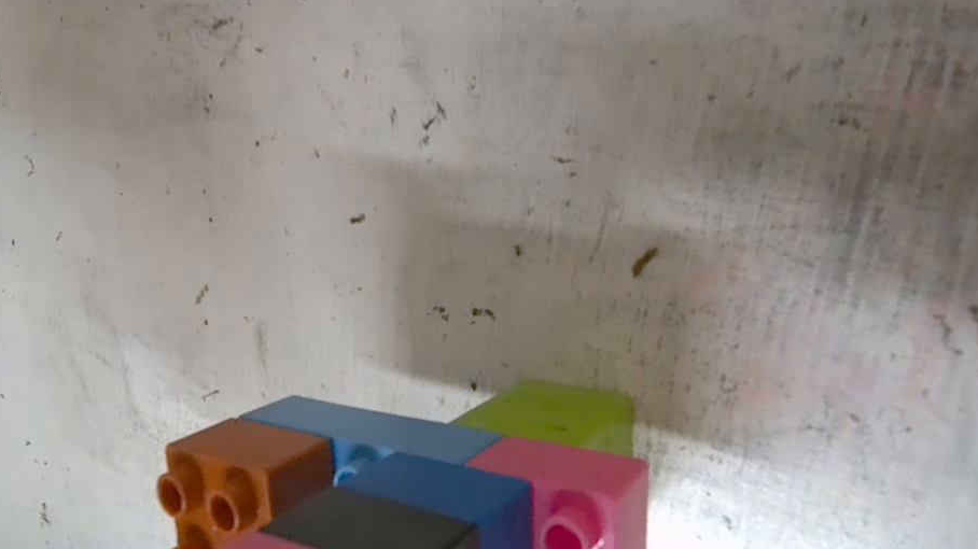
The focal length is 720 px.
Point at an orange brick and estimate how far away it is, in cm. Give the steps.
Pixel: (241, 469)
Edge pixels: (166, 512), (312, 436)
Apparent size = √((312 − 166)² + (512 − 436)²) = 165 px
Physical size ≈ 3.8 cm
Depth = focal length × physical size ÷ apparent size = 720 × 3.8 ÷ 165 = 16.6 cm
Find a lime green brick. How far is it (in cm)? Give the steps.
Pixel: (543, 410)
Edge pixels: (486, 402), (634, 426)
Apparent size = √((634 − 486)² + (426 − 402)²) = 150 px
Physical size ≈ 3.6 cm
Depth = focal length × physical size ÷ apparent size = 720 × 3.6 ÷ 150 = 17.3 cm
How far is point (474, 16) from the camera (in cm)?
18.3
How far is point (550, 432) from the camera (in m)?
0.167
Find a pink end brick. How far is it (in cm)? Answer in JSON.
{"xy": [586, 487], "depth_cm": 14.0}
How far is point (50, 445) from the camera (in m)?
0.347
